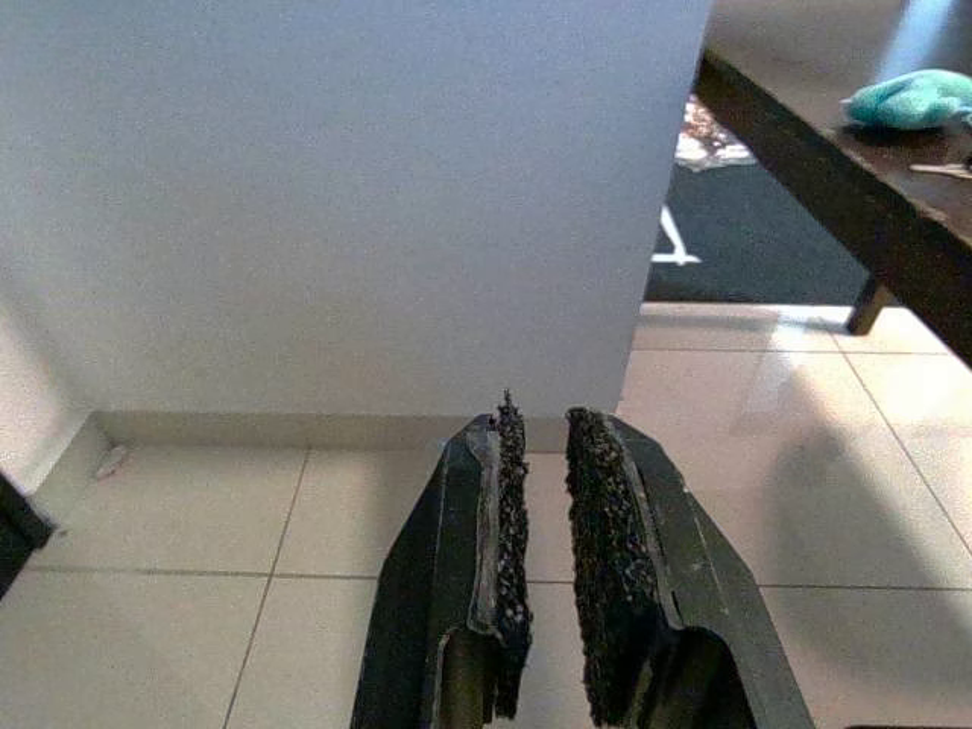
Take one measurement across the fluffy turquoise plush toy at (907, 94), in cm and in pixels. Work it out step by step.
Real size ≈ 4.3 cm
Opposite edges: (905, 75), (911, 129)
Size in pixels = √((911 − 905)² + (129 − 75)²) = 54 px
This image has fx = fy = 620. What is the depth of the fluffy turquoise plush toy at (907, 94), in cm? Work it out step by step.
Depth = focal length × real size / size in pixels = 620 × 4.3 / 54 = 49.4 cm
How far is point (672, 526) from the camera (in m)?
0.077
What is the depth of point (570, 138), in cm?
73.1
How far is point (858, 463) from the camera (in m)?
1.028
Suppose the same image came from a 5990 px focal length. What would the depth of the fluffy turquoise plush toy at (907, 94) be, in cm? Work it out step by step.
Depth = focal length × real size / size in pixels = 5990 × 4.3 / 54 = 477.0 cm
